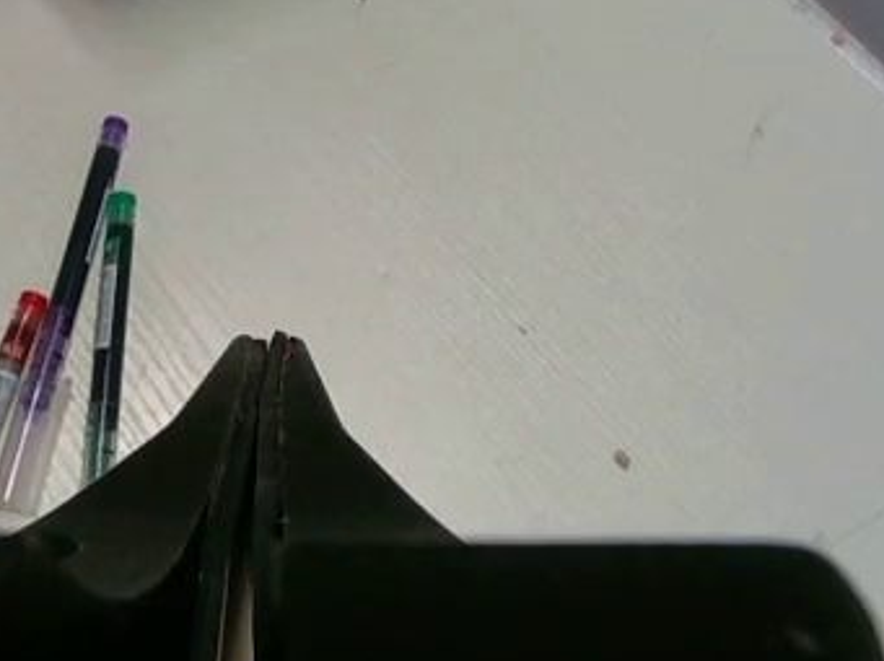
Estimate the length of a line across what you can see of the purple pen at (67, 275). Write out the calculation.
Physical span ≈ 14.2 cm
Edge pixels: (10, 510), (107, 117)
Span in the image = sqrt((107 - 10)^2 + (510 - 117)^2) = 405 px
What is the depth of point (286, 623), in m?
0.033
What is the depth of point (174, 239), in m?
0.358
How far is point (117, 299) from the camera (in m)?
0.339
